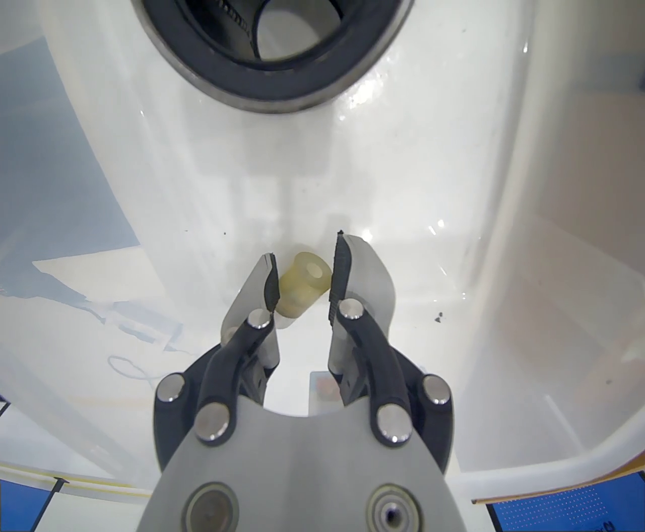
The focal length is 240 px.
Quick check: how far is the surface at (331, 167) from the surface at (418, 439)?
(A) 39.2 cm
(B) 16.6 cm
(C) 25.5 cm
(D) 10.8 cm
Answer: (D)
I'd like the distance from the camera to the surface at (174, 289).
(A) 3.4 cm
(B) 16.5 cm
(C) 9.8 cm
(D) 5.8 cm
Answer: (B)
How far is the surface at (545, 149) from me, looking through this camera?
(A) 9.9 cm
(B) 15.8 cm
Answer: (A)
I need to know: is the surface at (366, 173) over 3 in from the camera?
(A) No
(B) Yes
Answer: (B)
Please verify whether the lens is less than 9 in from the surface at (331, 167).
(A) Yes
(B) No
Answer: (A)
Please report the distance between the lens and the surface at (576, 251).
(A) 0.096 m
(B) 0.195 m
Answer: (A)
